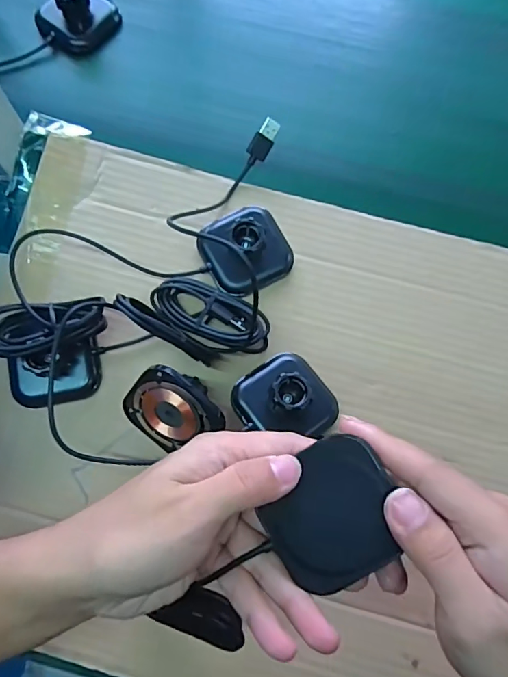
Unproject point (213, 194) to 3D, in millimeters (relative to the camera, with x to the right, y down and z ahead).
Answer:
(-31, -107, 357)

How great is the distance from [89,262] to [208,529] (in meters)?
0.219

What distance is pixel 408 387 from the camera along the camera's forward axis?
0.343m

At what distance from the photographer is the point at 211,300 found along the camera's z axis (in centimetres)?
32.6

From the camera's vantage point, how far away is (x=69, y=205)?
0.348 meters

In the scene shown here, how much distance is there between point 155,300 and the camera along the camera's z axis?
32.8 centimetres

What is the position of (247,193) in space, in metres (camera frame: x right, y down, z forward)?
(-0.005, -0.108, 0.356)

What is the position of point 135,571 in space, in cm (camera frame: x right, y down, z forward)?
(-4.7, 9.3, 18.8)

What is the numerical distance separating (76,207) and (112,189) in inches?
1.19

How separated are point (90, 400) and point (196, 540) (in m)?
0.160

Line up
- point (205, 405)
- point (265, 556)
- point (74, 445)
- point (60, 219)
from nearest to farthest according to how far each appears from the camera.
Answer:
point (265, 556), point (205, 405), point (74, 445), point (60, 219)

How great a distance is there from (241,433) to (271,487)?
0.030 metres

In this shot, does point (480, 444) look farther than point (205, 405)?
Yes

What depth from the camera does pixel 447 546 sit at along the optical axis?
196 millimetres

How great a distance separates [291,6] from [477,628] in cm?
47.0

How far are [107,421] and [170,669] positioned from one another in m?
0.157

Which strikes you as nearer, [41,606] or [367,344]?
[41,606]

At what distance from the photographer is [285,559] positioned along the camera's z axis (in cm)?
21.4

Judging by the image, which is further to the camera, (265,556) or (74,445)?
(74,445)

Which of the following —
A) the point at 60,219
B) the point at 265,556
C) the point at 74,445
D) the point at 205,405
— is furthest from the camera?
the point at 60,219

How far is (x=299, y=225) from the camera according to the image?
353mm

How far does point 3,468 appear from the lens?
0.311 meters

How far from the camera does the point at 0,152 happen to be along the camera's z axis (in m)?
0.327
